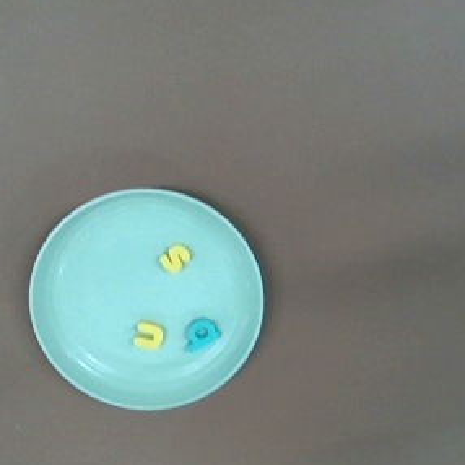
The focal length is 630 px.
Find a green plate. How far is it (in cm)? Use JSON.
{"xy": [103, 280], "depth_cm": 54.7}
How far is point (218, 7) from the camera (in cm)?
47.9
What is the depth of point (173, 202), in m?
0.517
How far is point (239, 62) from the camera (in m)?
0.492
